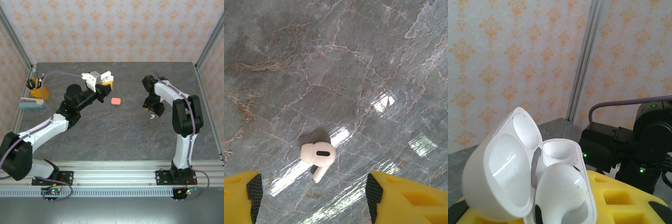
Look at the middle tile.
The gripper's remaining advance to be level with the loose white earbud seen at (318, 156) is 1.9 centimeters.
